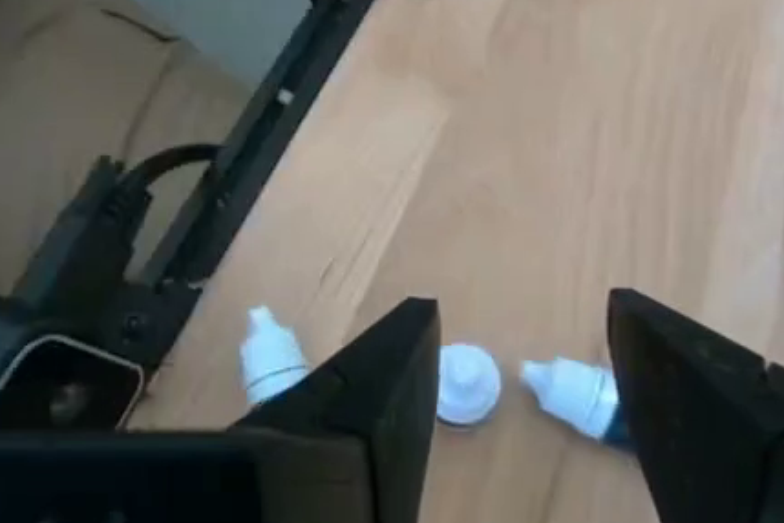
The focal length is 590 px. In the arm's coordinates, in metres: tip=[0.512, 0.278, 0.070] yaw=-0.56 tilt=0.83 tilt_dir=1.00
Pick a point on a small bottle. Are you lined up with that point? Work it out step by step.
Small bottle: at (572, 386)
Where the gripper would land if lowered vertically: (505, 378)
Error right in the picture ≈ 0.015 m
Error up in the picture ≈ -0.006 m
Picture right, in the arm's axes = (cos(yaw), sin(yaw)) = (cos(-0.56), sin(-0.56)) = (0.847, -0.531)
Picture up, in the arm's axes = (-sin(yaw), cos(yaw)) = (0.531, 0.847)
Move = error right × picture right + error up × picture up = 0.015 × (0.847, -0.531) + (-0.006) × (0.531, 0.847) = (0.010, -0.013) m
Target = tip + move = (0.512, 0.278) + (0.010, -0.013) = (0.522, 0.265) m
Length of the move = √(0.010² + (-0.013)²) = 0.016 m
Lined up (within 0.02 m)? 0.016 < 0.02, so yes
